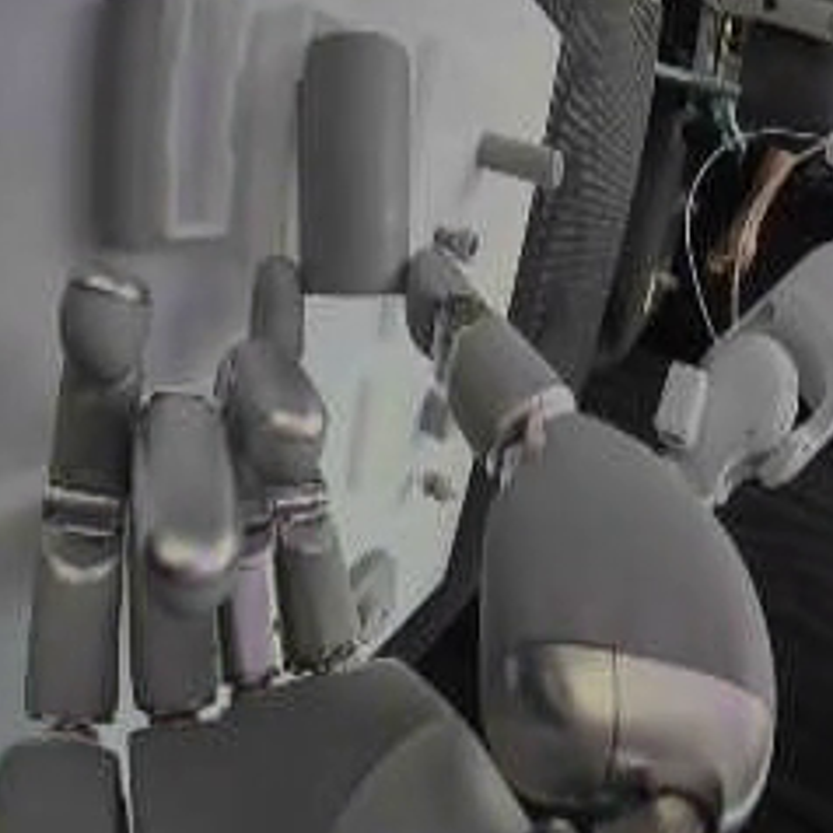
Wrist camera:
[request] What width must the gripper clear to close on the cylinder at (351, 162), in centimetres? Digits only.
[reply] 3.2
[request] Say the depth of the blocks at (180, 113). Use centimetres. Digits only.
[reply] 10.5
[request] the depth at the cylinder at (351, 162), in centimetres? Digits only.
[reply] 12.3
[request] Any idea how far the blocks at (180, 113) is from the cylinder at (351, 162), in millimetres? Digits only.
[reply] 47
